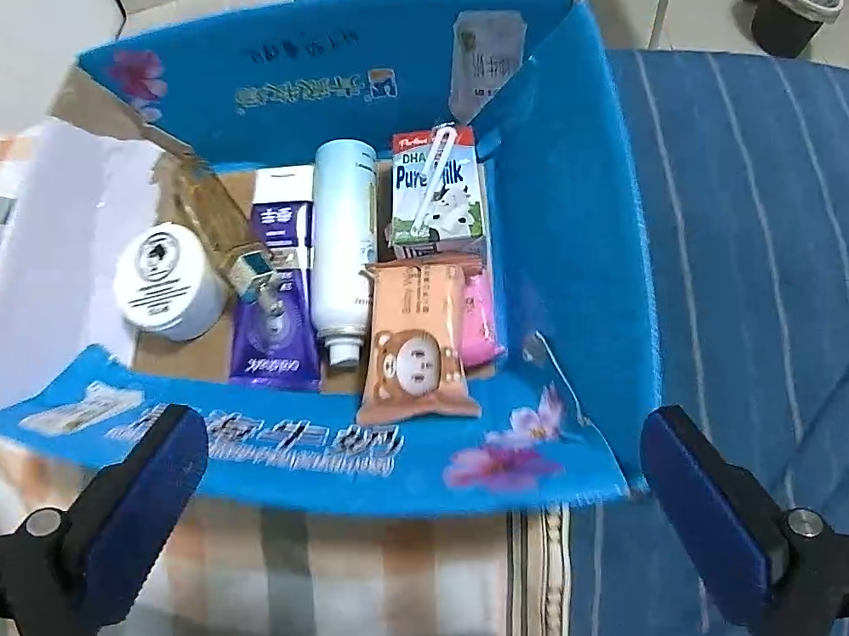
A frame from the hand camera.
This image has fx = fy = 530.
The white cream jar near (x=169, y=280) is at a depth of 317 millimetres.
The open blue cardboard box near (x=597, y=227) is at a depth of 246 millimetres.
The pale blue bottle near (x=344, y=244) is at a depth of 326 millimetres.
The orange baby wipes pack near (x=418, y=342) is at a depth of 281 millimetres.
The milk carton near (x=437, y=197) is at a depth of 311 millimetres.
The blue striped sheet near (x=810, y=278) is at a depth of 315 millimetres.
